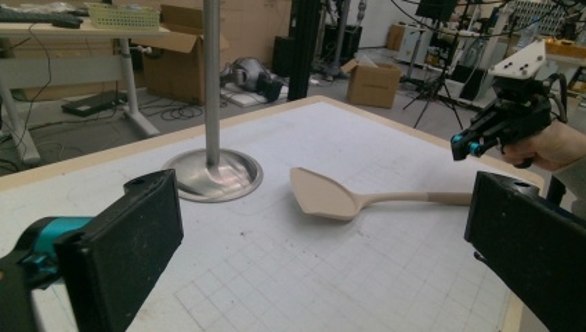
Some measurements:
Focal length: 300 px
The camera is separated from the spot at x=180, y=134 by 554 mm.
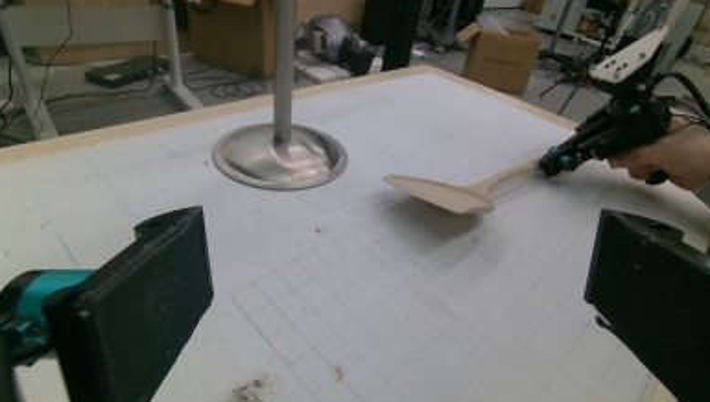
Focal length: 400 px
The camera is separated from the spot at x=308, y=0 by 2907 mm.
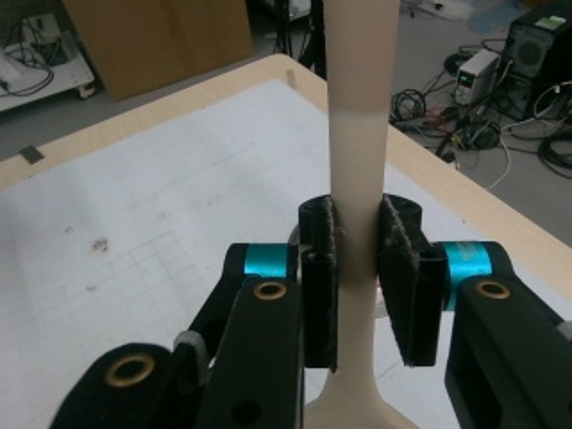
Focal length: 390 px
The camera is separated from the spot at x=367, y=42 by 78 mm.
